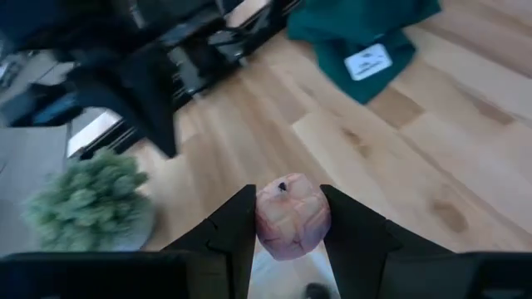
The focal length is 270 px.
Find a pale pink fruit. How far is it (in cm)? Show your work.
Pixel: (293, 211)
Edges: (269, 184), (313, 249)
Apparent size = sqrt((313 - 269)^2 + (249 - 184)^2) = 78 px
Real size ≈ 2.7 cm
Depth = focal length * real size / apparent size = 270 * 2.7 / 78 = 9.3 cm
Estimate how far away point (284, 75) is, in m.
0.431
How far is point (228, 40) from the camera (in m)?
0.486
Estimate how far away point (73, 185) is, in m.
0.305
